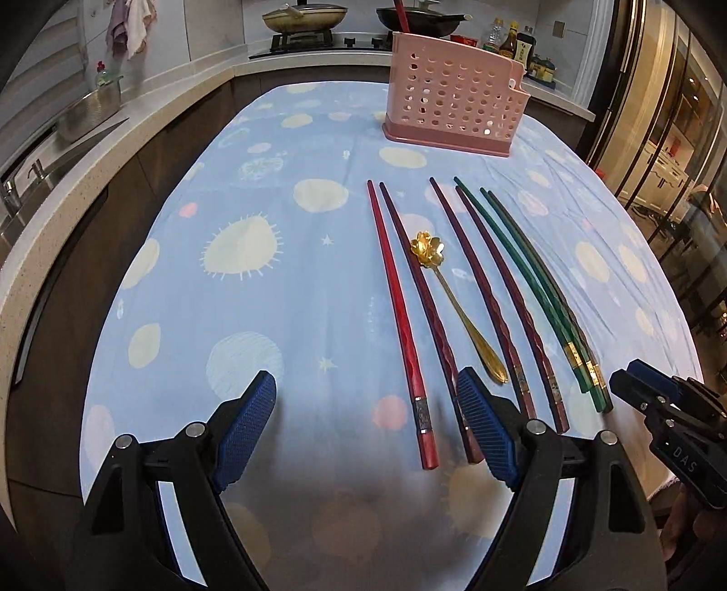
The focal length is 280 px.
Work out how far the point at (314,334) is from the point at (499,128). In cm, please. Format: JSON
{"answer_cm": 34.9}
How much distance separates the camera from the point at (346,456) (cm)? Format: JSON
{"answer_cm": 12.4}
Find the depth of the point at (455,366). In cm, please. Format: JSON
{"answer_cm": 15.1}
